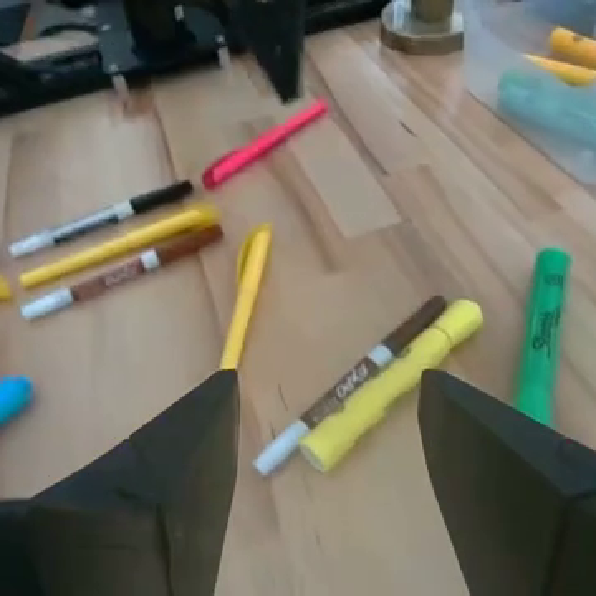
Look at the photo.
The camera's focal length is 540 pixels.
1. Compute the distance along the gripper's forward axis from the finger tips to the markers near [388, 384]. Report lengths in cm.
~13.4 cm
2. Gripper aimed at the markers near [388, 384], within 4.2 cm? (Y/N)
N
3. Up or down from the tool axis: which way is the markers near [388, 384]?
down
